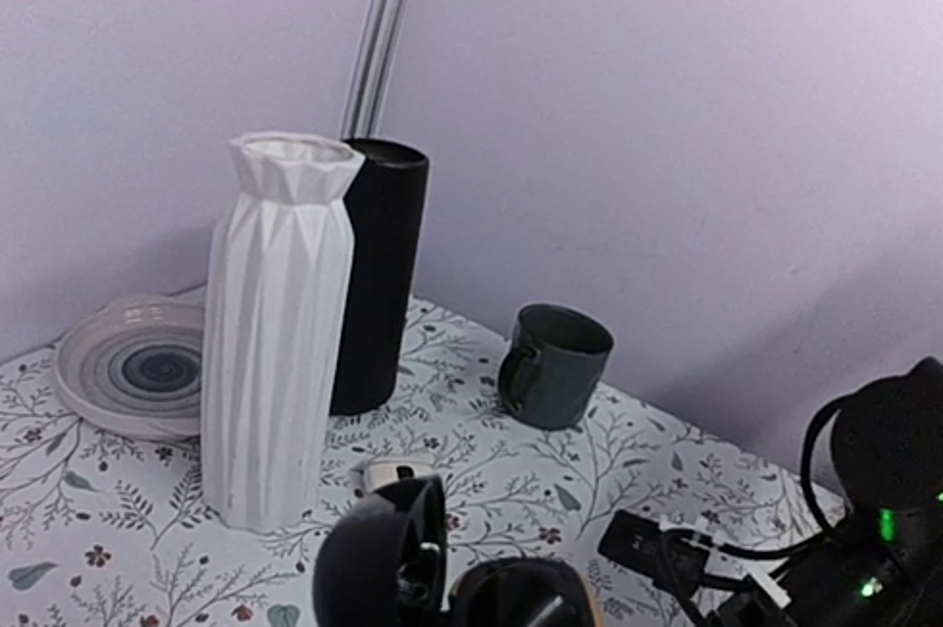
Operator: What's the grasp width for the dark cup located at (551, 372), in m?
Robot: ~0.09 meters
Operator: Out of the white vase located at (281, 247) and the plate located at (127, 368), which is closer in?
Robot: The white vase
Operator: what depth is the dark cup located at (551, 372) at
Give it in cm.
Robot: ~56 centimeters
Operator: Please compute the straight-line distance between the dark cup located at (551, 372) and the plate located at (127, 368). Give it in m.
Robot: ~0.36 meters
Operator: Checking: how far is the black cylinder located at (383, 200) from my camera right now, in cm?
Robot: ~44 centimeters
